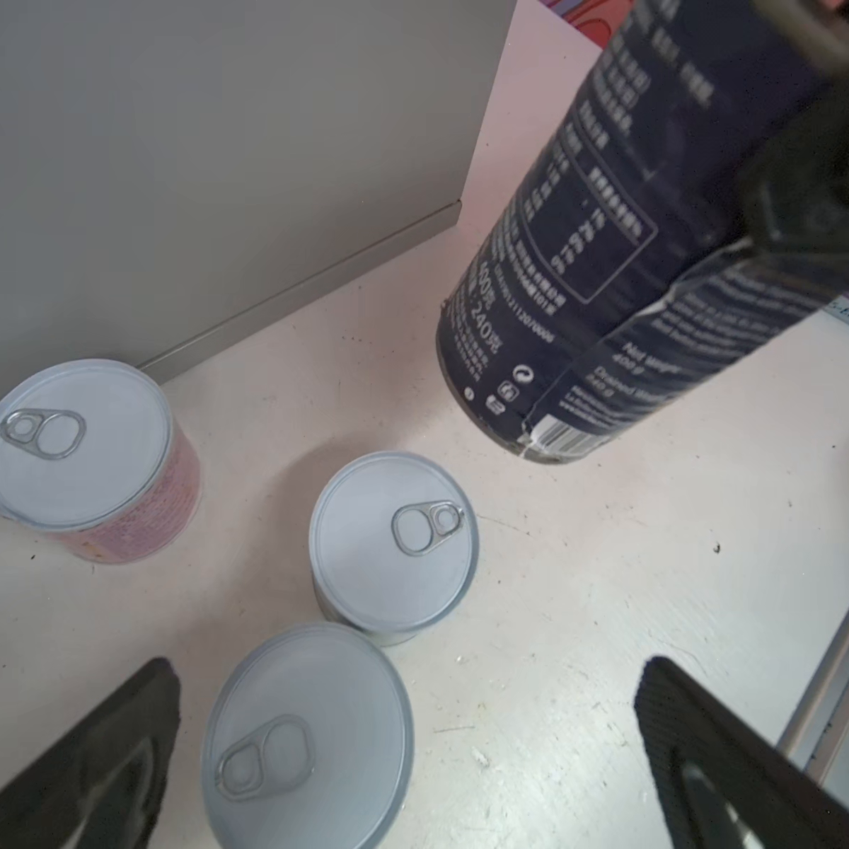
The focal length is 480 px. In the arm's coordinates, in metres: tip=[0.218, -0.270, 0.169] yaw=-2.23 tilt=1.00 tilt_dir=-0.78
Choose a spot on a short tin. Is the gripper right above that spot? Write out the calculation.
Short tin: pixel (308, 734)
Where the gripper would land: (358, 702)
Offset right in the picture ≈ -0.018 m
Offset up in the picture ≈ -0.010 m
Picture right, in the arm's axes = (cos(yaw), sin(yaw)) = (cos(-2.23), sin(-2.23)) = (-0.612, -0.790)
Picture up, in the arm's axes = (-sin(yaw), cos(yaw)) = (0.790, -0.612)
Move = offset right × picture right + offset up × picture up = -0.018 × (-0.612, -0.790) + (-0.010) × (0.790, -0.612) = (0.003, 0.020) m
Target = tip + move = (0.218, -0.270) + (0.003, 0.020) = (0.221, -0.250) m
Distance to move = √(0.003² + 0.020²) = 0.02022 m
Lined up (within 0.02 m)? 0.02022 ≥ 0.02, so no
